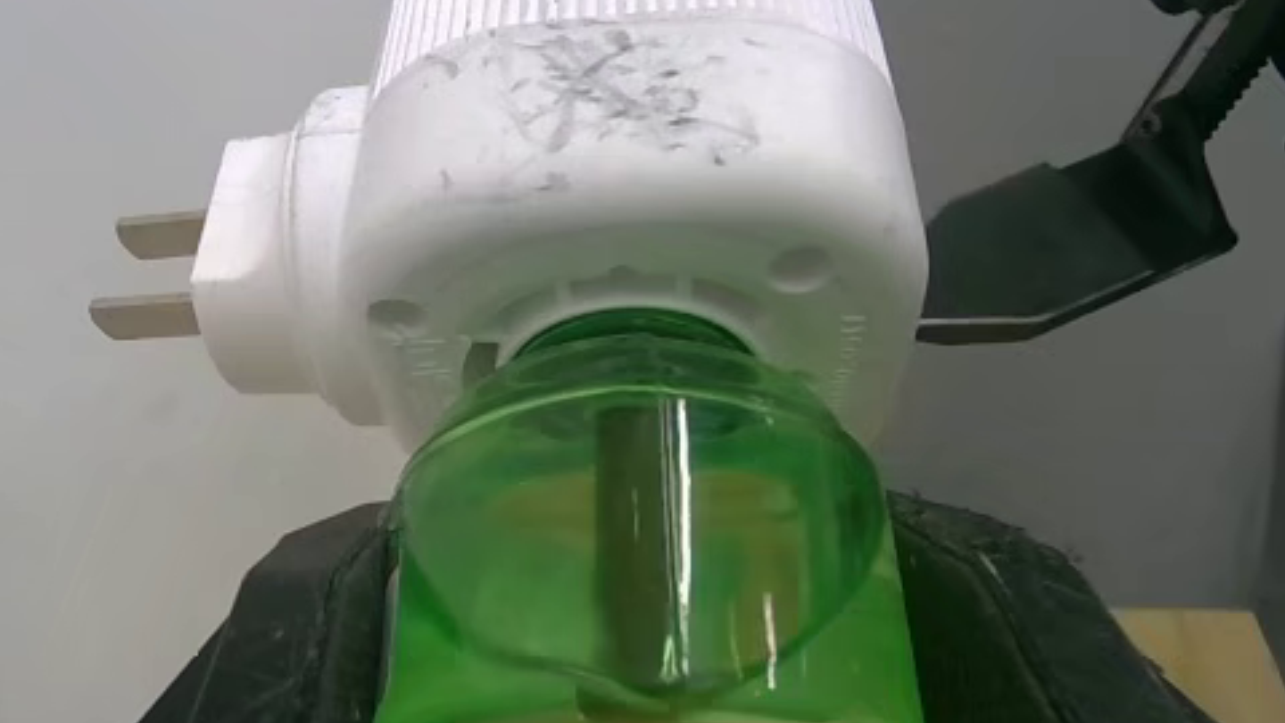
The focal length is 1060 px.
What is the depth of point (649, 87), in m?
0.081
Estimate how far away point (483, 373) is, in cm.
9.4
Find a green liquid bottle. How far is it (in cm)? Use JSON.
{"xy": [609, 716], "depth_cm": 6.6}
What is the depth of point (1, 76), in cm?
24.0
